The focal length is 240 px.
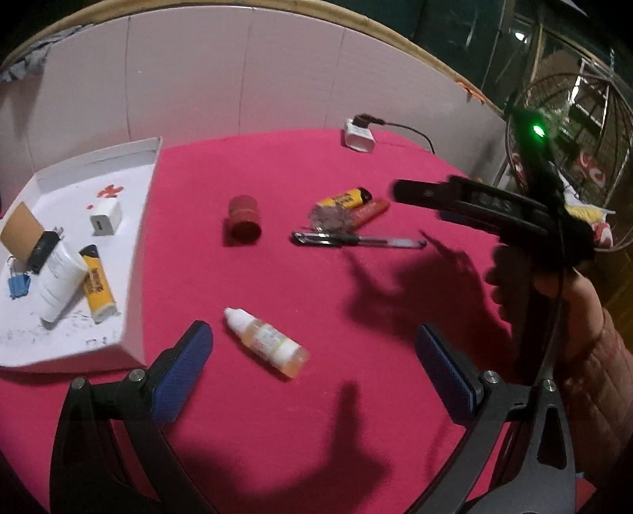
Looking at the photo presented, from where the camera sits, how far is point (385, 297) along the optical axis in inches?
7.99

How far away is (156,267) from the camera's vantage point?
0.177 meters

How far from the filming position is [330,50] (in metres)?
0.346

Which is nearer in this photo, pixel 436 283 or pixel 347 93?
pixel 436 283

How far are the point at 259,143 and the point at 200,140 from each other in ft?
0.348

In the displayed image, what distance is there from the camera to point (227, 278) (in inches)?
7.33

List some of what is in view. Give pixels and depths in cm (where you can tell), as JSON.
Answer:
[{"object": "red cap", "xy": [244, 219], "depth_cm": 19.6}, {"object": "black pen", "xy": [355, 239], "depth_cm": 23.5}, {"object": "white charger", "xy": [105, 217], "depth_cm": 16.8}, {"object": "black cable", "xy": [362, 120]}, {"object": "red lighter", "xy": [370, 212], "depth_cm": 26.4}, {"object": "white curved backboard", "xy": [237, 79], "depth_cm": 31.2}]

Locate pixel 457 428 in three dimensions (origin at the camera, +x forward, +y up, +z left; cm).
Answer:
(12.7, -12.9, -11.0)

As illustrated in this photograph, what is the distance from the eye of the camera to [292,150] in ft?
1.214

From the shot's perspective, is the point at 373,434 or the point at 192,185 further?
the point at 192,185

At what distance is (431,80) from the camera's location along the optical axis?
0.533 metres

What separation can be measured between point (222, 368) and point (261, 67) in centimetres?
43.7

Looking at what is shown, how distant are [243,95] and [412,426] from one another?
1.602 feet

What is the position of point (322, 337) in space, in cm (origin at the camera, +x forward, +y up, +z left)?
(16.8, -5.6, -0.6)

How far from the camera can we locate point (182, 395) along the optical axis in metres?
0.075

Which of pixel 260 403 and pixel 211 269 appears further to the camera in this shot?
pixel 211 269

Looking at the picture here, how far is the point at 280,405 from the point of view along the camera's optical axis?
0.428 feet

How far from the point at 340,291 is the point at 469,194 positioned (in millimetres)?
125
